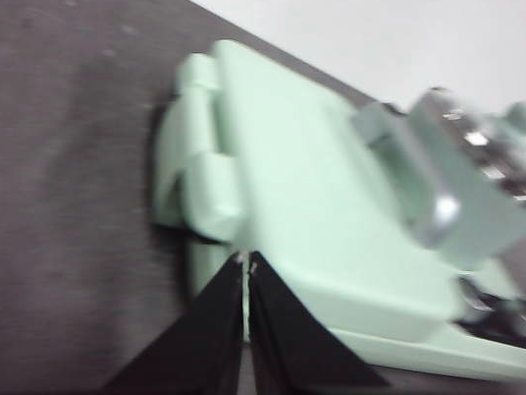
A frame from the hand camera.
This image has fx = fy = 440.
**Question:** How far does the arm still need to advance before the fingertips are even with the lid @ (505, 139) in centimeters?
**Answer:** 27.0 centimetres

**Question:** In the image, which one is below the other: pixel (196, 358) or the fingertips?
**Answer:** Pixel (196, 358)

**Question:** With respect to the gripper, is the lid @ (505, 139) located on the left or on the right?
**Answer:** Right

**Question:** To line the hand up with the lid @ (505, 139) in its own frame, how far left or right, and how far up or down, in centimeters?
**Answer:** Right: 22.7 centimetres, down: 5.0 centimetres

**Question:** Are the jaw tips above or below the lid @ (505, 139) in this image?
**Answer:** Below

